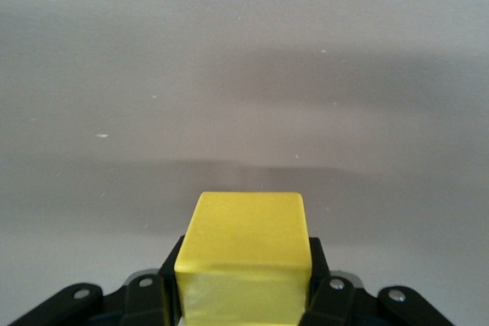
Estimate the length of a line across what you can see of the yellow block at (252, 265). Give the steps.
Actual size: about 4.8 cm
Opposite edges: (175, 265), (311, 265)
Size in pixels = 311 - 175 = 136 px
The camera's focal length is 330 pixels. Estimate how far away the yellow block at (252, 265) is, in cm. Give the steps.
Depth = focal length * actual size / size in pixels = 330 * 4.8 / 136 = 11.6 cm
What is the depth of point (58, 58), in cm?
18.3
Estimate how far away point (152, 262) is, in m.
0.241
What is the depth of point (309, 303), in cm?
12.2
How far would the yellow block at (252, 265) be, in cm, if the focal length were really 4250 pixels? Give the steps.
Depth = focal length * actual size / size in pixels = 4250 * 4.8 / 136 = 150.0 cm
